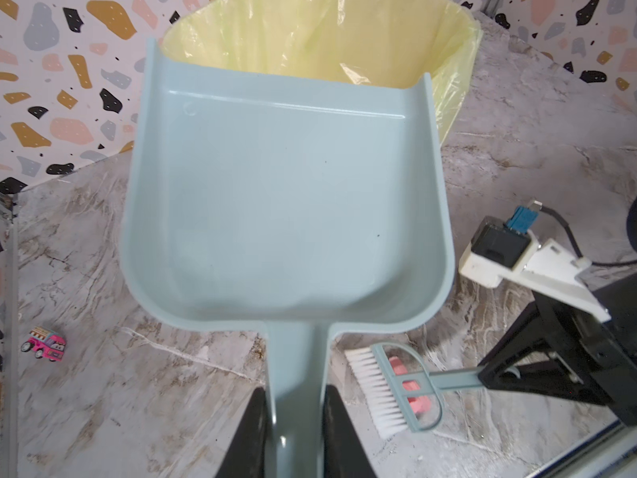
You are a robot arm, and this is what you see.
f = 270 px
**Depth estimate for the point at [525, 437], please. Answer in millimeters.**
329 millimeters

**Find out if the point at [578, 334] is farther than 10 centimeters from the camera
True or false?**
true

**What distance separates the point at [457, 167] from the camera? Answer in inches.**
20.0 inches

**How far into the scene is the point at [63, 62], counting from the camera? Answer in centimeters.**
40.0 centimeters

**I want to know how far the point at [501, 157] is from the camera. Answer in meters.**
0.518 meters

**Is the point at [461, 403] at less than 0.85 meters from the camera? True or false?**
true

